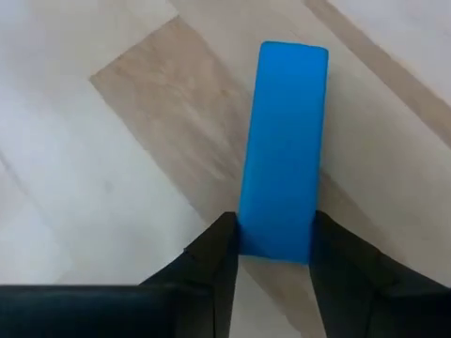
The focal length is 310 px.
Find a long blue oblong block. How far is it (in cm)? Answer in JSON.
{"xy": [279, 195], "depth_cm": 9.1}
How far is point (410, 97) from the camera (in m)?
0.115
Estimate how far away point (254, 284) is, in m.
0.102
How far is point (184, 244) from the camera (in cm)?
10.3
